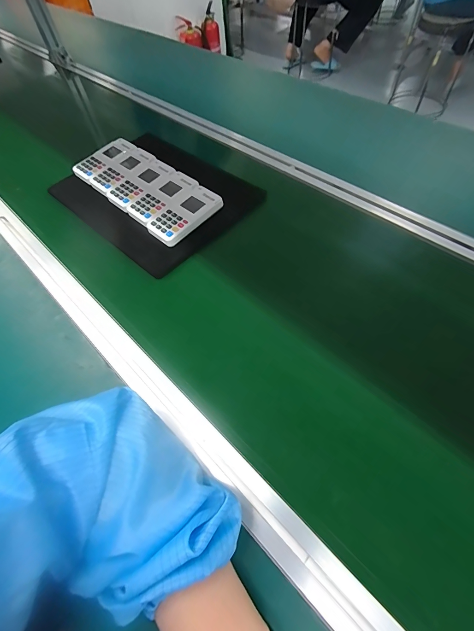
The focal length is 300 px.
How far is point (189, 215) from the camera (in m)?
0.488
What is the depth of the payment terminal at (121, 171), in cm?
57.7
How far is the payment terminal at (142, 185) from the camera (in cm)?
55.0
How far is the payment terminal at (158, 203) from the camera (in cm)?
52.5
